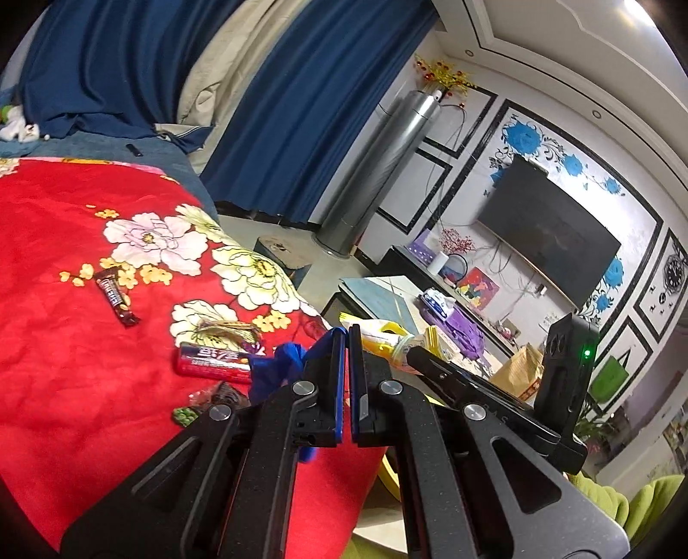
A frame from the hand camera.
the small green packet camera distance = 0.155 m.
the surface at [435, 439] distance from viewpoint = 0.055 m.
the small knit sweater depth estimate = Not in this picture.
the surface at [211, 259] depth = 0.366 m.
television position in the image = [546, 232]
